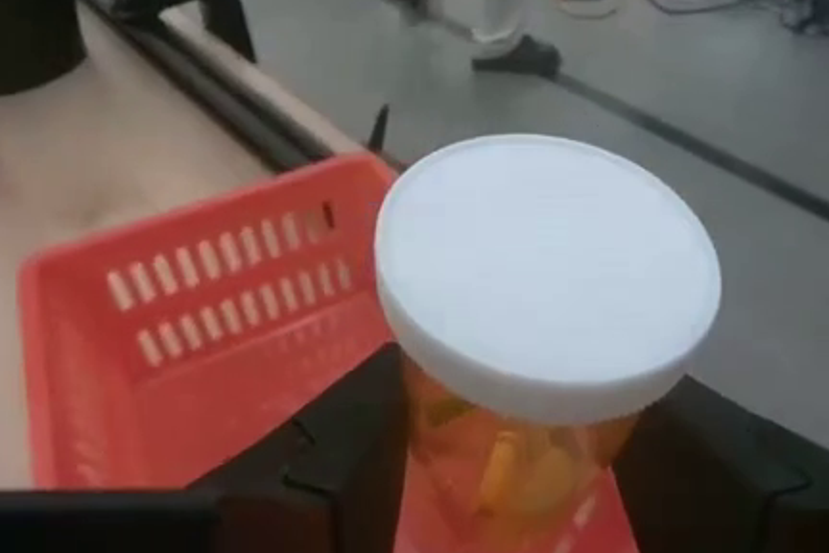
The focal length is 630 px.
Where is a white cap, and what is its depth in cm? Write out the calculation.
Pixel: (549, 283)
Opposite edges: (378, 215), (701, 339)
Span in the image = √((701 - 378)² + (339 - 215)²) = 346 px
Actual span ≈ 4.3 cm
Distance from the camera = focal length · actual span / span in the image = 630 · 4.3 / 346 = 7.8 cm
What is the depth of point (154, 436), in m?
0.198
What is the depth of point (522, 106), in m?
1.907
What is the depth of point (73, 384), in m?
0.164
